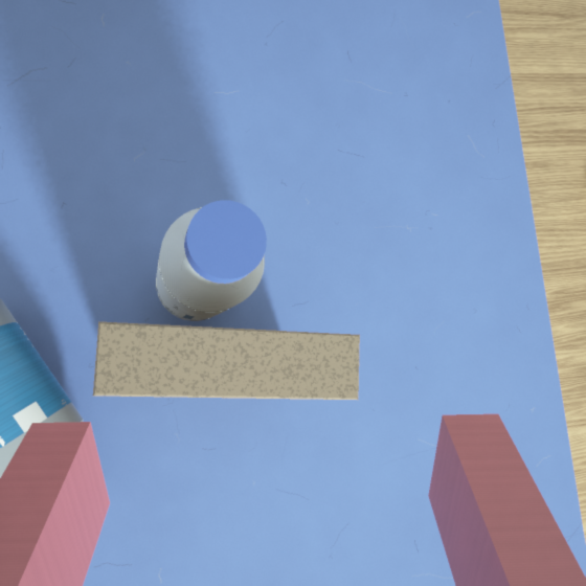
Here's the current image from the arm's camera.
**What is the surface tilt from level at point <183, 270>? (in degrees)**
70

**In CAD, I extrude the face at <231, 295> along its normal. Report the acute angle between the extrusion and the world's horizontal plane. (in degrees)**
21

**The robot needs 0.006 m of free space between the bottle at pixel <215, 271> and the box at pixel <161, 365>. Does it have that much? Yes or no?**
Yes.

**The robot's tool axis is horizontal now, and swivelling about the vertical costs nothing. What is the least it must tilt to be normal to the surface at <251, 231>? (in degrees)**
90

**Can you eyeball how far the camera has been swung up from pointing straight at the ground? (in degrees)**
16

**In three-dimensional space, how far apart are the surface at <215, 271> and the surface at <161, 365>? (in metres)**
0.040

